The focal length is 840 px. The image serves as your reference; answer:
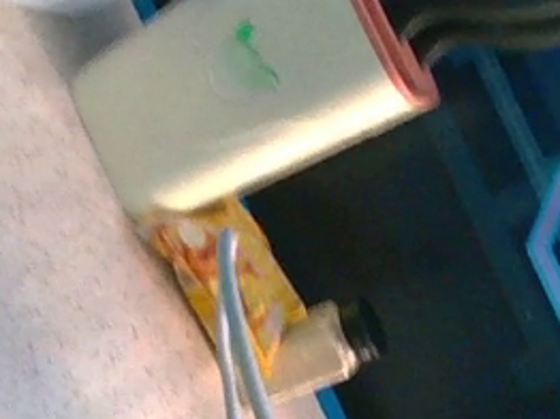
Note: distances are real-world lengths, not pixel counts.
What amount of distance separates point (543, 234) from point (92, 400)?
1.298 feet

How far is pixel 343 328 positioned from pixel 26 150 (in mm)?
227

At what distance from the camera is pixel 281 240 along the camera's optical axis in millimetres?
751

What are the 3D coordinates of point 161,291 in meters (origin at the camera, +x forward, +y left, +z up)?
(0.550, 0.078, -0.054)

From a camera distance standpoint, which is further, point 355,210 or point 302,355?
point 355,210

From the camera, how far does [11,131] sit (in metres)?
0.48

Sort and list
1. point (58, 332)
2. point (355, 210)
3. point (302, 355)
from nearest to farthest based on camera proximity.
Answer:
1. point (58, 332)
2. point (302, 355)
3. point (355, 210)

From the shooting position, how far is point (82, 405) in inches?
17.13

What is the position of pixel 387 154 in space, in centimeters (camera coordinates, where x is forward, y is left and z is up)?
(71.0, -9.2, 4.6)

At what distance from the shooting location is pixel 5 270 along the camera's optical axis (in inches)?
16.87

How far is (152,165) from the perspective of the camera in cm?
54.1

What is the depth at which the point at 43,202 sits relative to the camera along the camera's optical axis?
1.583 ft

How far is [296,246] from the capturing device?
74.7 cm

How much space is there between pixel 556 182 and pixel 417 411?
0.23 metres

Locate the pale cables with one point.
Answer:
[236, 383]

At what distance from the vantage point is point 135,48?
1.777 feet

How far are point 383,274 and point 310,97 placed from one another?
265mm

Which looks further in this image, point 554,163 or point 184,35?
point 554,163
